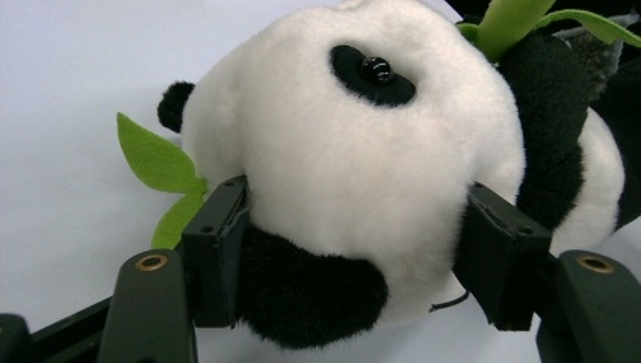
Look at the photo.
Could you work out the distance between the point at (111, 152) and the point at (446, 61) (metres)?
Approximately 0.151 metres.
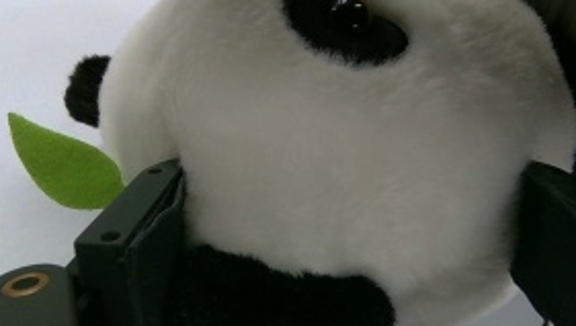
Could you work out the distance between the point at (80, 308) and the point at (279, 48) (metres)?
Approximately 0.055 metres.
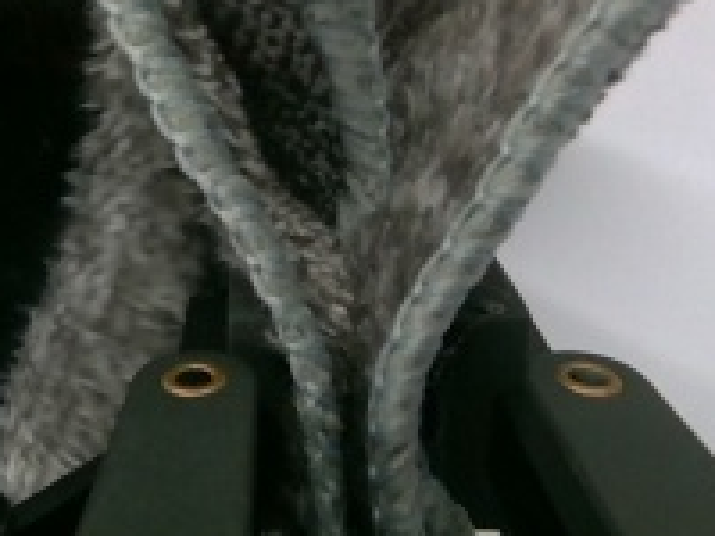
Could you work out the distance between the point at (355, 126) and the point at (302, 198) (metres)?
Approximately 0.011 metres.
